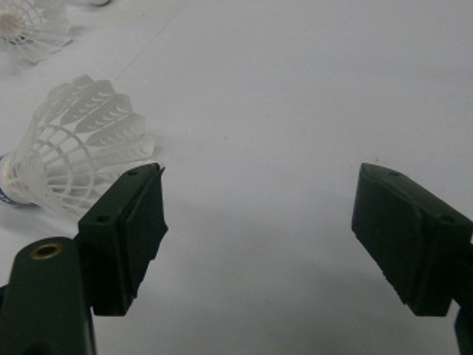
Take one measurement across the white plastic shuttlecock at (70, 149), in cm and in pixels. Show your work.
Real size: about 7.4 cm
Opposite edges: (2, 202), (129, 105)
Apparent size = sqrt((129 - 2)^2 + (202 - 105)^2) = 160 px
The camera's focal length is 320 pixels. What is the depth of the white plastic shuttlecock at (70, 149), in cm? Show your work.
Depth = focal length * real size / apparent size = 320 * 7.4 / 160 = 14.8 cm
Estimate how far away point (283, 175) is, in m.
0.149
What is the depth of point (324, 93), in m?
0.180
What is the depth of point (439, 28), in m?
0.202
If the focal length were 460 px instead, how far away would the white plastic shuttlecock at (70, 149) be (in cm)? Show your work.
Depth = focal length * real size / apparent size = 460 * 7.4 / 160 = 21.3 cm
